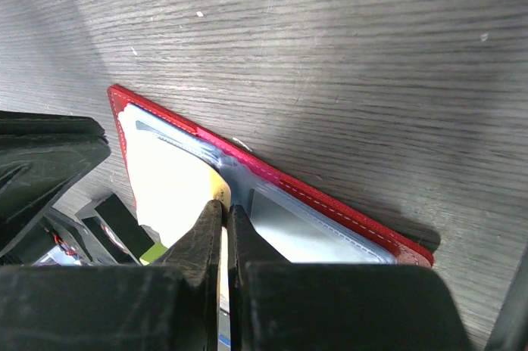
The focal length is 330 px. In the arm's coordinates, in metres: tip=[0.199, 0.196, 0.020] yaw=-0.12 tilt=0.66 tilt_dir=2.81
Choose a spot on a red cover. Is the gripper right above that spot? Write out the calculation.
Red cover: at (410, 253)
Spot straight below the gripper: (240, 193)
Gap right in the picture: about 0.072 m
Gap up in the picture: about 0.021 m, ignoring height (the point only appears below the landing spot because of the viewpoint)
Picture right, in the arm's axes = (cos(yaw), sin(yaw)) = (cos(-0.12), sin(-0.12)) = (0.993, -0.120)
Picture up, in the arm's axes = (-sin(yaw), cos(yaw)) = (0.120, 0.993)
Move = gap right * picture right + gap up * picture up = 0.072 * (0.993, -0.120) + 0.021 * (0.120, 0.993) = (0.074, 0.012) m
New position = tip + move = (0.199, 0.196) + (0.074, 0.012) = (0.273, 0.208) m
Length of the move = sqrt(0.074^2 + 0.012^2) = 0.075 m
Lined up (within 0.02 m)? 0.075 >= 0.02, so no
